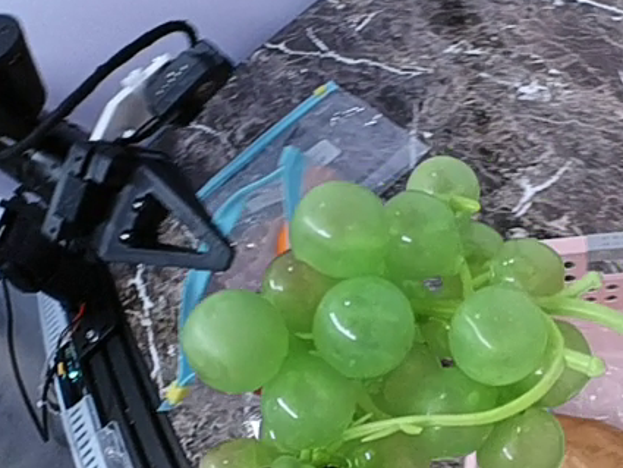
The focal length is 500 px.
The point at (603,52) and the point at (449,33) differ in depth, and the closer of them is the point at (603,52).
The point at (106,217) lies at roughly 28.4 cm from the camera.
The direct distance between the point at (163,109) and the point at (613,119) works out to 36.9 cm.
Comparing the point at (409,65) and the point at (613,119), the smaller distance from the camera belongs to the point at (613,119).
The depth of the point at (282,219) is 48.6 cm.
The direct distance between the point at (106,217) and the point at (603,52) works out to 46.9 cm.
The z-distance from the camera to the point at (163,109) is 27.9 cm.
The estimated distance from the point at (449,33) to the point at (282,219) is 29.1 cm.
